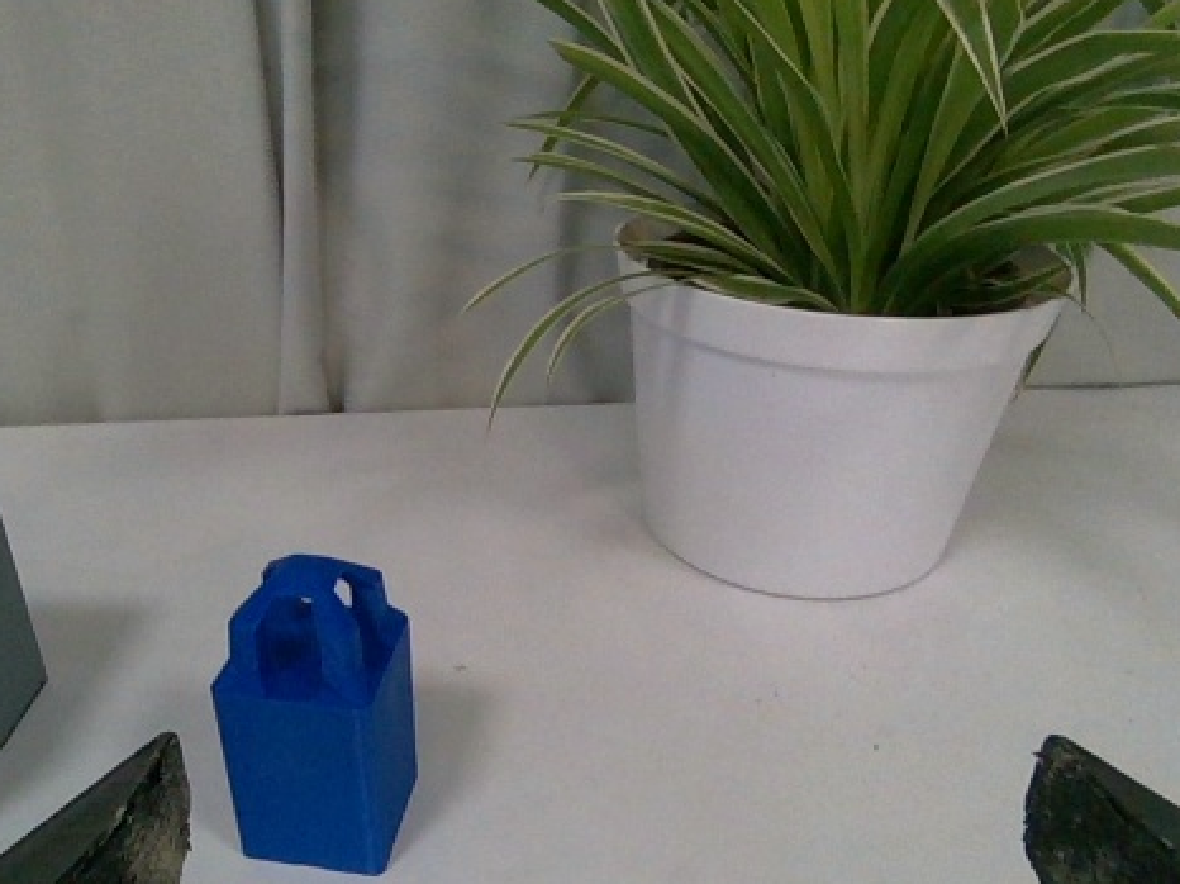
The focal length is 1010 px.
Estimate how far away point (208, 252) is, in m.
0.538
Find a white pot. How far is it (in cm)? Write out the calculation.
Location: (811, 442)
Edge pixels: (638, 437), (982, 451)
Size in pixels = sqrt((982 - 638)^2 + (451 - 437)^2) = 344 px
True size ≈ 14.4 cm
Distance from the camera = focal length * true size / size in pixels = 1010 * 14.4 / 344 = 42.3 cm
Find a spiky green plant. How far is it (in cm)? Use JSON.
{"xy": [862, 112], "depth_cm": 35.8}
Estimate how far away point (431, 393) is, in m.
0.611
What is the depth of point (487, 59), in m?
0.500
